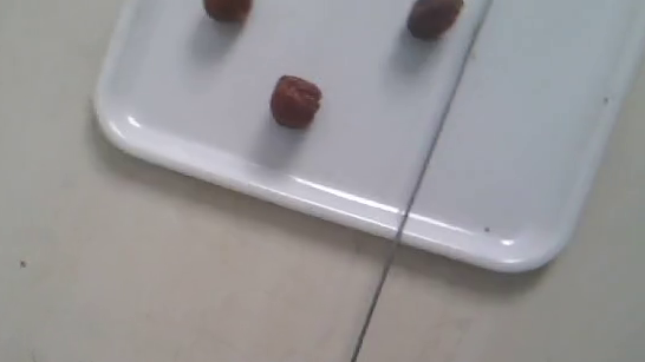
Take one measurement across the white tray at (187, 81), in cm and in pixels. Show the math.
Actual span: about 17.9 cm
Opposite edges: (119, 20), (438, 119)
Span in the image = sqrt((438 - 119)^2 + (119 - 20)^2) = 334 px
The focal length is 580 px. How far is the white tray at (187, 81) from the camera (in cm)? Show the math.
Distance from the camera = focal length * actual span / span in the image = 580 * 17.9 / 334 = 31.1 cm
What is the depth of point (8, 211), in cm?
33.1
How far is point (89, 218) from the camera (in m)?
0.327
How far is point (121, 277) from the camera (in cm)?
32.7
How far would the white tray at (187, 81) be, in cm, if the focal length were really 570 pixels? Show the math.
Distance from the camera = focal length * actual span / span in the image = 570 * 17.9 / 334 = 30.5 cm
